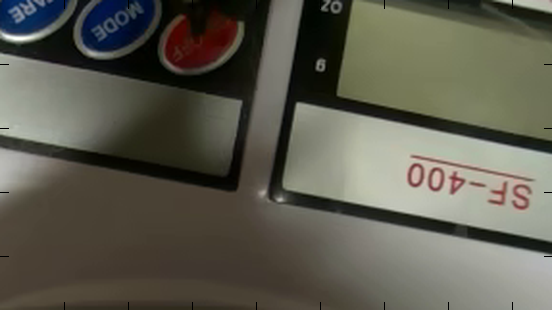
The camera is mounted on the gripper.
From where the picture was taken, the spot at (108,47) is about 4.1 inches away.
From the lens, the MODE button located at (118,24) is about 4.1 inches away.
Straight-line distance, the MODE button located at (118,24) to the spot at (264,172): 1.4 inches.
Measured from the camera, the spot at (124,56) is 4.1 inches away.
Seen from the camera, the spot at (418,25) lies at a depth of 4.5 inches.
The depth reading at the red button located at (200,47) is 4.2 inches.
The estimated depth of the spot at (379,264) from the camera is 4.3 inches.
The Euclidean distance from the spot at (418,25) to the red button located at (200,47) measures 1.5 inches.
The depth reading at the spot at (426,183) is 4.4 inches.
